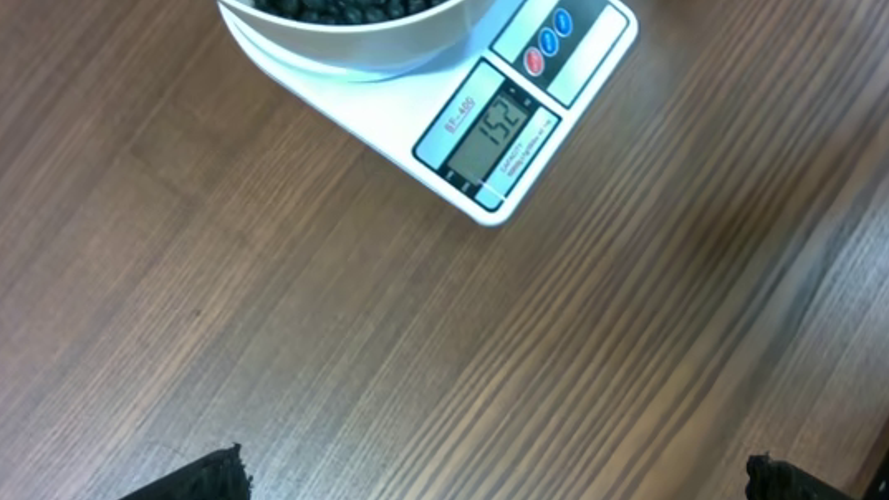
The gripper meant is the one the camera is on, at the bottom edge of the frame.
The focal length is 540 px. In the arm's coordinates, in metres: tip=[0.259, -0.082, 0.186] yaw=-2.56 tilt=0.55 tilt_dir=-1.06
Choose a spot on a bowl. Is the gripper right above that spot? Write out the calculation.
Bowl: at (393, 45)
Spot straight below the gripper: (491, 390)
Error right in the picture ≈ -0.042 m
Error up in the picture ≈ 0.142 m
Picture right, in the arm's axes = (cos(yaw), sin(yaw)) = (cos(-2.56), sin(-2.56)) = (-0.836, -0.549)
Picture up, in the arm's axes = (-sin(yaw), cos(yaw)) = (0.549, -0.836)
Move = error right × picture right + error up × picture up = -0.042 × (-0.836, -0.549) + 0.142 × (0.549, -0.836) = (0.113, -0.096) m
New position = tip + move = (0.259, -0.082) + (0.113, -0.096) = (0.372, -0.178) m
Distance to move = √(0.113² + (-0.096)²) = 0.148 m
Lined up (within 0.02 m)? 0.148 ≥ 0.02, so no
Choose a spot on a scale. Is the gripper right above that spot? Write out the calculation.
Scale: at (469, 120)
Spot straight below the gripper: (491, 390)
Error right in the picture ≈ -0.014 m
Error up in the picture ≈ 0.143 m
Picture right, in the arm's axes = (cos(yaw), sin(yaw)) = (cos(-2.56), sin(-2.56)) = (-0.836, -0.549)
Picture up, in the arm's axes = (-sin(yaw), cos(yaw)) = (0.549, -0.836)
Move = error right × picture right + error up × picture up = -0.014 × (-0.836, -0.549) + 0.143 × (0.549, -0.836) = (0.090, -0.112) m
New position = tip + move = (0.259, -0.082) + (0.090, -0.112) = (0.349, -0.194) m
Distance to move = √(0.090² + (-0.112)²) = 0.144 m
Lined up (within 0.02 m)? 0.144 ≥ 0.02, so no
